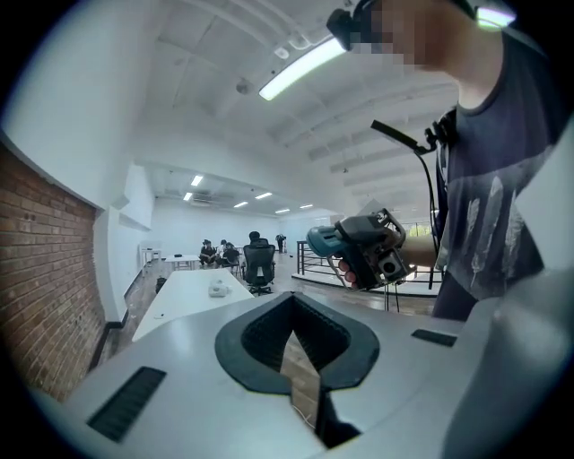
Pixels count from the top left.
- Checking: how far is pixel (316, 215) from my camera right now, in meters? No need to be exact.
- 4.9 metres
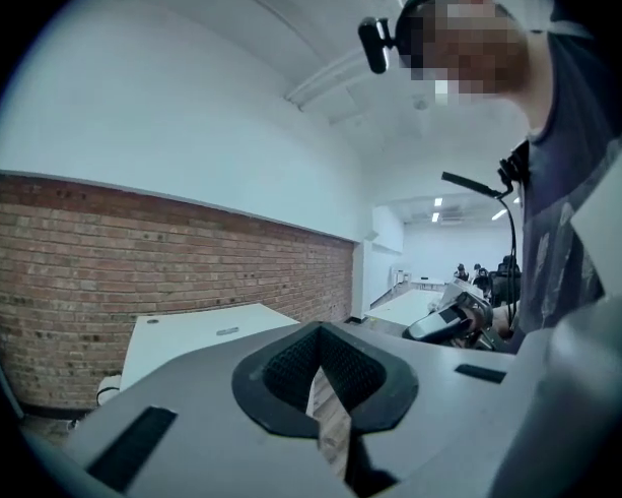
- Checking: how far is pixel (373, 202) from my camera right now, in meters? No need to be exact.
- 2.4 metres
